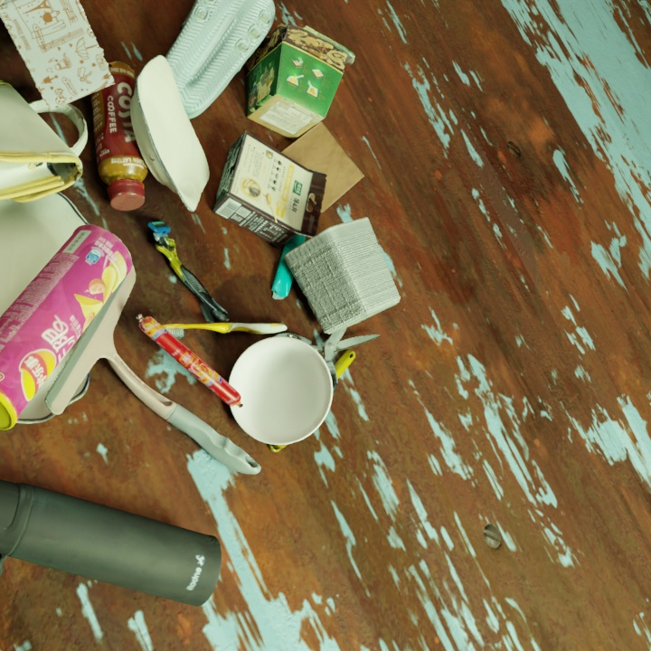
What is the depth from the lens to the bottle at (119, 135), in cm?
95.7
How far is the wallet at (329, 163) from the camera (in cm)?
114.8
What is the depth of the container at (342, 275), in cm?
102.6
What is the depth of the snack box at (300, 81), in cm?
112.0
